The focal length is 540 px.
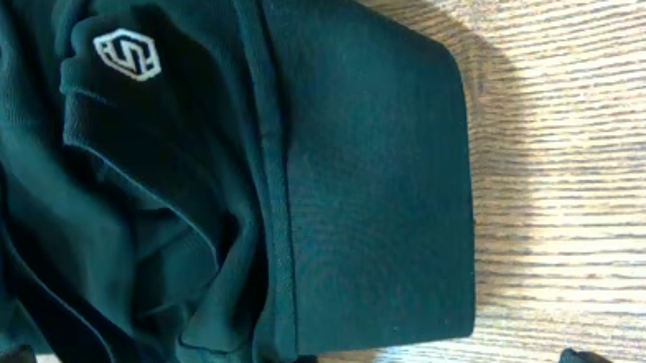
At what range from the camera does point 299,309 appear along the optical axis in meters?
0.17

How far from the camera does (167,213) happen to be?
0.657 feet

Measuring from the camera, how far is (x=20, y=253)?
0.740 ft

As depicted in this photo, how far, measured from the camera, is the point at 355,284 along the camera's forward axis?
162 mm

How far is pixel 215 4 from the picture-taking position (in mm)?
160

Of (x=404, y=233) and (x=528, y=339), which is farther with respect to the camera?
(x=528, y=339)

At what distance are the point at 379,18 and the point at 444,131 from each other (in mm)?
38

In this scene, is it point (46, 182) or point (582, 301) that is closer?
point (582, 301)

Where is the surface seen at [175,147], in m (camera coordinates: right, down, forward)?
(-0.044, -0.010, 0.159)

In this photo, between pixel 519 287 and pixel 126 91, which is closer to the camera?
pixel 126 91

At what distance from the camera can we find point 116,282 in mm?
209

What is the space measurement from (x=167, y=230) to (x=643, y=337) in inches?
6.47

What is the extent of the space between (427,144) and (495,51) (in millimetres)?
37

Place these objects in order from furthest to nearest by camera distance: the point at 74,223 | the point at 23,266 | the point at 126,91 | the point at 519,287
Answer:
the point at 23,266 > the point at 74,223 > the point at 519,287 > the point at 126,91

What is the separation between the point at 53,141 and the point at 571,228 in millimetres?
169

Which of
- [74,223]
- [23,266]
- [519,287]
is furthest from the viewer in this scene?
[23,266]

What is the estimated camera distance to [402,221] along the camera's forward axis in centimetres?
15.6

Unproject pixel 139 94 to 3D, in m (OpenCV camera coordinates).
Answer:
(-0.053, -0.025, 0.154)

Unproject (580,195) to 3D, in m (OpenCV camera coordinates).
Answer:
(0.077, 0.004, 0.160)

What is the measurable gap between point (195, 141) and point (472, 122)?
0.283 feet

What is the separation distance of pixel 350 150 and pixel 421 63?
32 mm

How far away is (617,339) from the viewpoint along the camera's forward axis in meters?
0.17

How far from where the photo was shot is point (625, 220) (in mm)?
157
